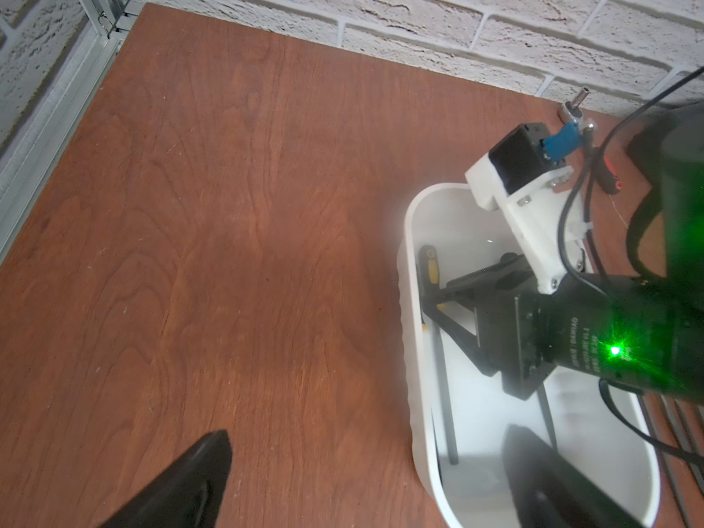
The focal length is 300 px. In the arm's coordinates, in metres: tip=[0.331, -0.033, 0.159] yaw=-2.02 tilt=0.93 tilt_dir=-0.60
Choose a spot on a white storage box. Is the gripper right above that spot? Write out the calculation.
White storage box: pixel (485, 490)
Spot straight below the gripper: (335, 424)
Error right in the image ≈ 0.121 m
Error up in the image ≈ -0.045 m
Image right, in the arm's axes = (cos(yaw), sin(yaw)) = (cos(-2.02), sin(-2.02)) = (-0.434, -0.901)
Image up, in the arm's axes = (-sin(yaw), cos(yaw)) = (0.901, -0.434)
Move = error right × image right + error up × image up = 0.121 × (-0.434, -0.901) + (-0.045) × (0.901, -0.434) = (-0.093, -0.089) m
New position = tip + move = (0.331, -0.033) + (-0.093, -0.089) = (0.238, -0.122) m
Length of the move = √((-0.093)² + (-0.089)²) = 0.129 m
Lined up (within 0.02 m)? 0.129 ≥ 0.02, so no
